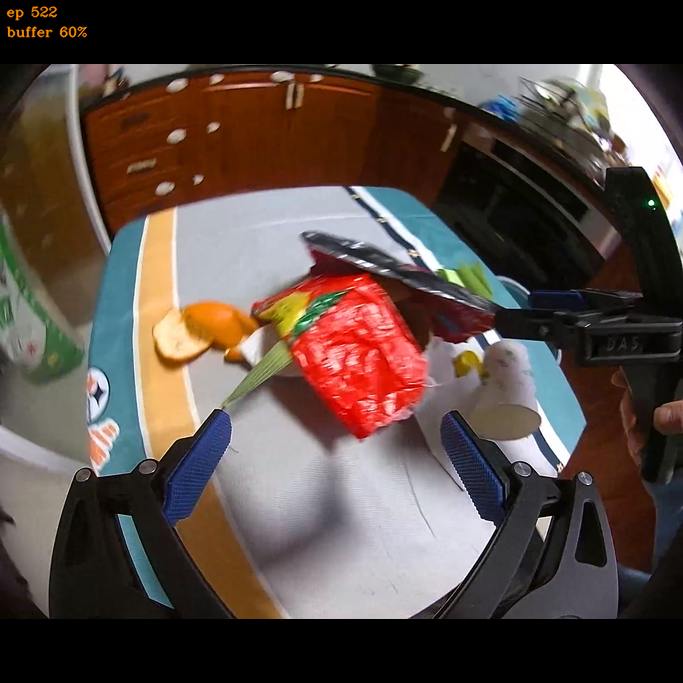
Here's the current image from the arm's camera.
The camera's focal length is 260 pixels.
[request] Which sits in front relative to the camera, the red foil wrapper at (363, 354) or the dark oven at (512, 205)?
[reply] the red foil wrapper
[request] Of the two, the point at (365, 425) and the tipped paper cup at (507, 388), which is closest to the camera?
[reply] the point at (365, 425)
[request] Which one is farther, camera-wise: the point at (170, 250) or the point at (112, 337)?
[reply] the point at (170, 250)
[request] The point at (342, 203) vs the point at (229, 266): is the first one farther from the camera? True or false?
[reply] true
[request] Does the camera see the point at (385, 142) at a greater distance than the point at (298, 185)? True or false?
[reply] false
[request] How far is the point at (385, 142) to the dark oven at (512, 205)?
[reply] about 65.1 cm
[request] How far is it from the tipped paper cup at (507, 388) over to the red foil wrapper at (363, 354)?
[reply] about 12.8 cm
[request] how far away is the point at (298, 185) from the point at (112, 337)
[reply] about 112.3 cm
